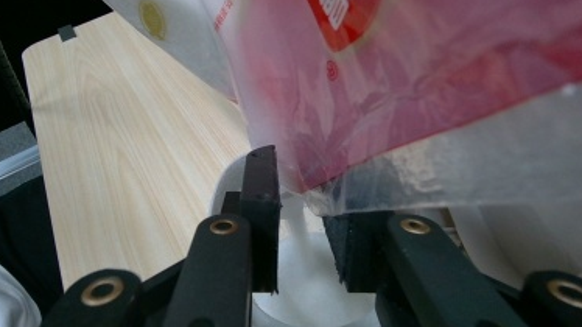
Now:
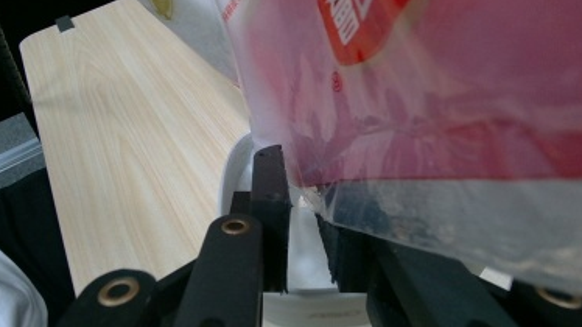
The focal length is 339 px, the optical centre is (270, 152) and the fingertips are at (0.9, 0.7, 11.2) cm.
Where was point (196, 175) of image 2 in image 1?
[193, 189]
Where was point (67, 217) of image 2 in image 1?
[62, 230]
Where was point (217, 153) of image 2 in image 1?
[214, 167]
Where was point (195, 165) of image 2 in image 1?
[192, 179]
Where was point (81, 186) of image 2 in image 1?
[76, 198]
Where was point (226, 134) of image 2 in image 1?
[224, 148]
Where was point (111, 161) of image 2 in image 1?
[107, 173]
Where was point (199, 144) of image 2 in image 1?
[197, 157]
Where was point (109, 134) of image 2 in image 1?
[107, 146]
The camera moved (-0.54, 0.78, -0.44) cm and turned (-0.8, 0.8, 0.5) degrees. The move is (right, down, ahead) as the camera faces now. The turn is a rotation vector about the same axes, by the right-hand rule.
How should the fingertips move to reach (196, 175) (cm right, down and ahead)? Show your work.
In image 1: (193, 189)
Lens distortion: small
Corrected for the turn = (193, 189) rotated by (0.8, -0.8, -0.5) degrees = (188, 185)
Shift in y = 185 - 175 = 10 px
Pixels from centre = 185 - 152 = 33 px
Depth = (focal length * move down - pixels from centre * move ahead) / shift = (339 * 0.78 - 33 * (-0.44)) / 10 = (264.42 - (-14.52)) / 10 = 278.94 / 10 = 27.9 cm
Right of the camera = (x - centre x) * depth / focal length = (196 - 270) * 27.9 / 339 = -6.1 cm
Down from the camera = (y - centre y) * depth / focal length = (175 - 152) * 27.9 / 339 = 1.9 cm
From the fingertips = (right, down, depth) - fingertips = (-6.1, 1.9, 27.9) - (0.9, 0.7, 11.2) = (-7.0, 1.2, 16.7) cm
Would closing now pinch that exact spot? no
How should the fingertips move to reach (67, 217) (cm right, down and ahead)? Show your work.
In image 1: (62, 230)
Lens distortion: small
Corrected for the turn = (62, 230) rotated by (0.8, -0.8, -0.5) degrees = (57, 228)
Shift in y = 228 - 217 = 11 px
Pixels from centre = 228 - 152 = 76 px
Depth = (focal length * move down - pixels from centre * move ahead) / shift = (339 * 0.78 - 76 * (-0.44)) / 11 = (264.42 - (-33.44)) / 11 = 297.86 / 11 = 27.1 cm
Right of the camera = (x - centre x) * depth / focal length = (67 - 270) * 27.1 / 339 = -16.2 cm
Down from the camera = (y - centre y) * depth / focal length = (217 - 152) * 27.1 / 339 = 5.2 cm
From the fingertips = (right, down, depth) - fingertips = (-16.2, 5.2, 27.1) - (0.9, 0.7, 11.2) = (-17.1, 4.5, 15.9) cm
Would closing now pinch that exact spot? no
